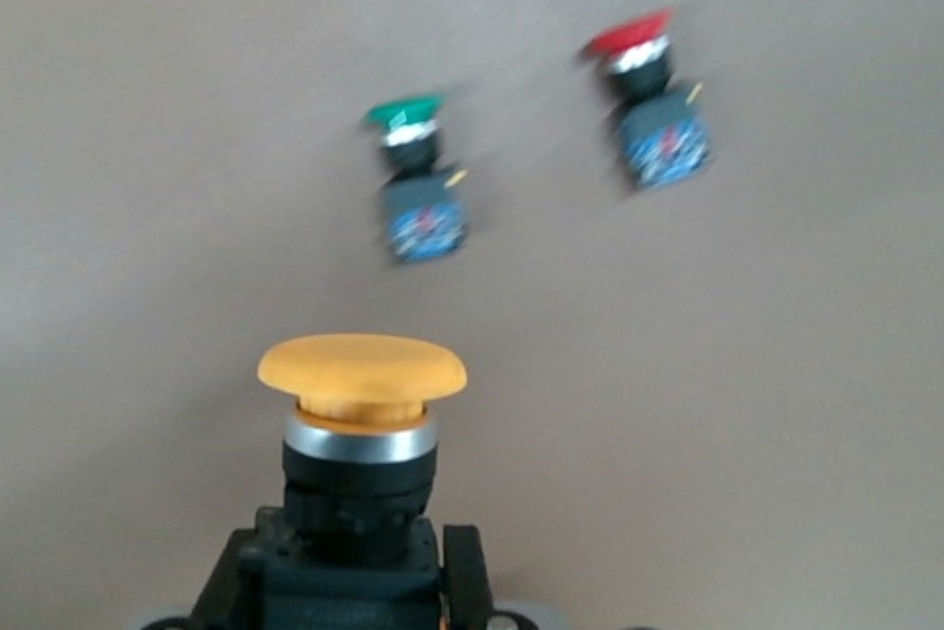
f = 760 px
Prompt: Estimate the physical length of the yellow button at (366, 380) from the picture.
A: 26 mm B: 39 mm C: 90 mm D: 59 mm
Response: B

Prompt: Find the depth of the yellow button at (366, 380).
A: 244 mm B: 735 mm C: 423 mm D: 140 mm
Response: D

